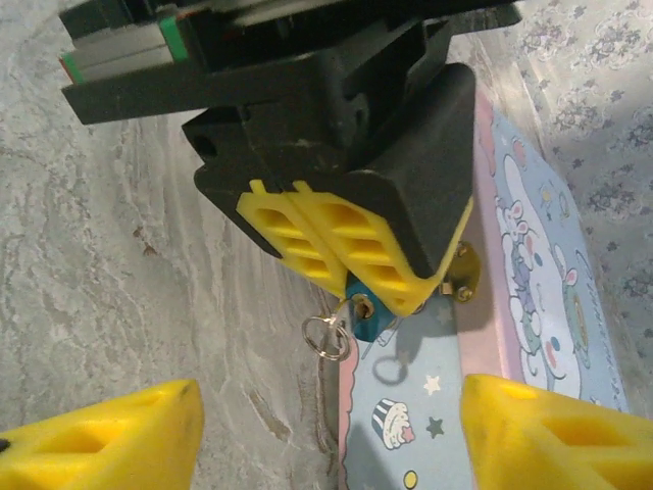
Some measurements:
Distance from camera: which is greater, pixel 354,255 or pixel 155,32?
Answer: Pixel 354,255
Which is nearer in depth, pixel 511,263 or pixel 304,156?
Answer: Pixel 304,156
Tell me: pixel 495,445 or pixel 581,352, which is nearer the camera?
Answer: Pixel 495,445
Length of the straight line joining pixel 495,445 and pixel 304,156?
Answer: About 66 mm
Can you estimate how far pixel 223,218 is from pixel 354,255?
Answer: About 87 mm
